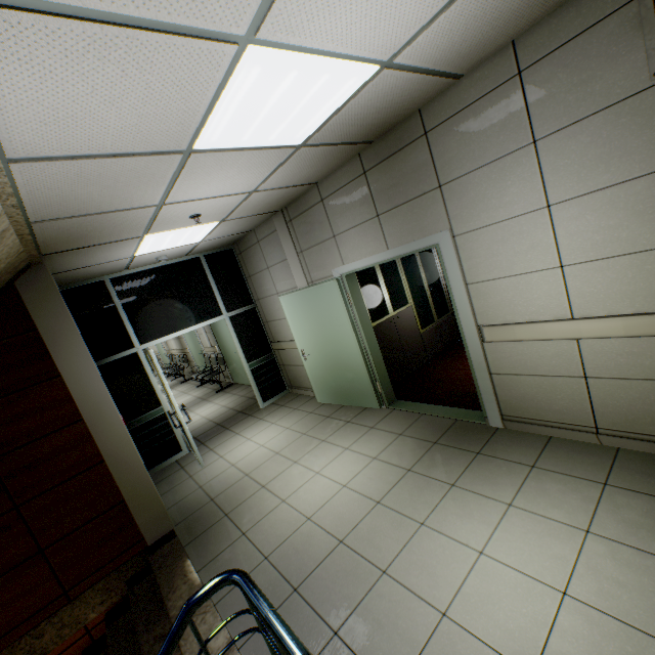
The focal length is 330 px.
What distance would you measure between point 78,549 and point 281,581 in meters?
2.27

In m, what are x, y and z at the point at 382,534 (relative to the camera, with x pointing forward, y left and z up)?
(2.74, -0.46, -1.73)

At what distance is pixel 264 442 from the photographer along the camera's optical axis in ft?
16.9

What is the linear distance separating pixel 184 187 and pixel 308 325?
9.48 feet

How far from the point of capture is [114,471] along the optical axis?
351 cm

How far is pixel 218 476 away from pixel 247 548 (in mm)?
1699

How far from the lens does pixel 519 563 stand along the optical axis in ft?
7.07

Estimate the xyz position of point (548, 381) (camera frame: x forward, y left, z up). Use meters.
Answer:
(3.03, -2.04, -0.50)

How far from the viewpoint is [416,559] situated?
2.43 meters

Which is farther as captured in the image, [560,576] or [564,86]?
[564,86]

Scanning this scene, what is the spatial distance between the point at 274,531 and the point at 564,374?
3.07 meters

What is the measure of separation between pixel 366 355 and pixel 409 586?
2.86 meters

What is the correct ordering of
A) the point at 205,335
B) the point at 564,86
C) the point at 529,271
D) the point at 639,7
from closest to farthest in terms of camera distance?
the point at 639,7 < the point at 564,86 < the point at 529,271 < the point at 205,335

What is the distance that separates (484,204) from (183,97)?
2.43m

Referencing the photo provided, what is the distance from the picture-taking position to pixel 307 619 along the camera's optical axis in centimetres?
227

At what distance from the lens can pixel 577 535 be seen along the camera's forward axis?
2199mm

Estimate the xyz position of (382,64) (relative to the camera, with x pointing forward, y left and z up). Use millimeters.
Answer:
(2072, -346, 1661)

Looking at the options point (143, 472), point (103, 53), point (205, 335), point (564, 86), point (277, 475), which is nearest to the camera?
point (103, 53)

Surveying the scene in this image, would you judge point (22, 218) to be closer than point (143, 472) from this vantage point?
Yes

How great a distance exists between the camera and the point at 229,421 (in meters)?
6.65

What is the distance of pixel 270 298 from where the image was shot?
247 inches

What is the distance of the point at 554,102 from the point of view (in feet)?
7.55

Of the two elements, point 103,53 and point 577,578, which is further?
point 577,578
